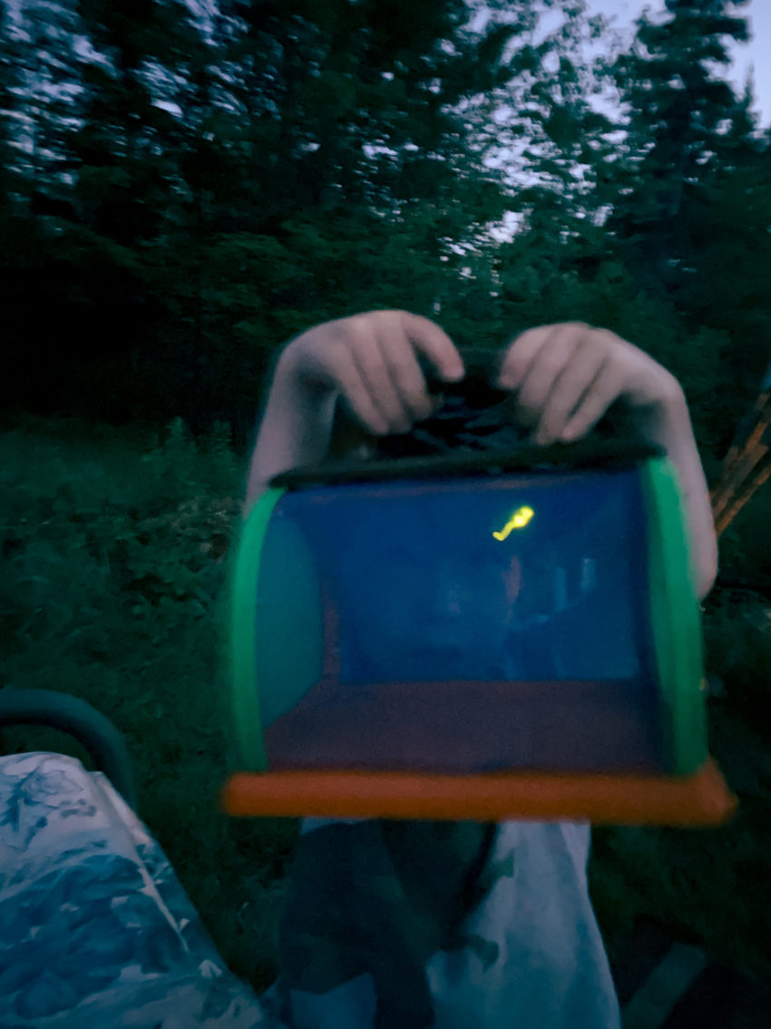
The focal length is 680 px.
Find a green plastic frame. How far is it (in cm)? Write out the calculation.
Location: (675, 622)
Edge pixels: (659, 458), (690, 773)
Size in pixels = √((690 − 659)² + (773 − 458)²) = 317 px
Real size ≈ 11.6 cm
Depth = focal length × real size / size in pixels = 680 × 11.6 / 317 = 24.9 cm
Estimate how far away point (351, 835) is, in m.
0.339
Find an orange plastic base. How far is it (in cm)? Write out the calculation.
Location: (483, 797)
Edge pixels: (220, 797), (734, 800)
Size in pixels = √((734 − 220)² + (800 − 797)²) = 514 px
Real size ≈ 18.8 cm
Depth = focal length × real size / size in pixels = 680 × 18.8 / 514 = 24.9 cm
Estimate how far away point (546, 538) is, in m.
0.367
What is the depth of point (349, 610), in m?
0.368
